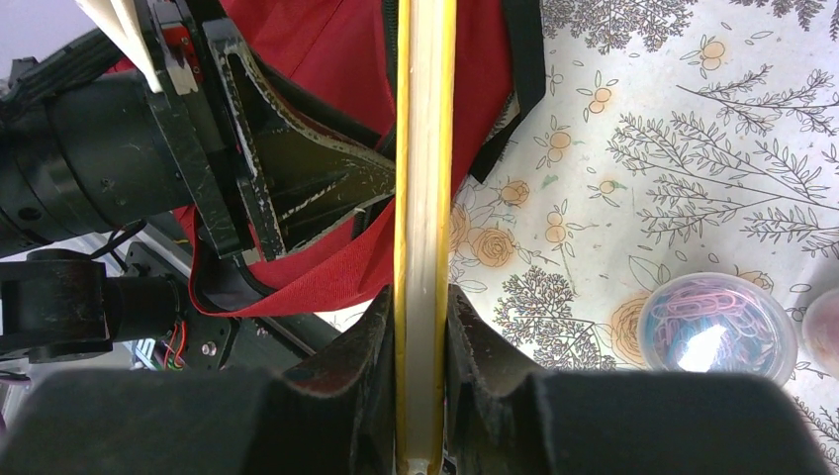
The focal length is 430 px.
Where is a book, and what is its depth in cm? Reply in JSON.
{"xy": [423, 148], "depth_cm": 10.1}
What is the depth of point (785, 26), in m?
0.226
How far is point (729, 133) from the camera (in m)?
0.234
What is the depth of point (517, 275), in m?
0.285
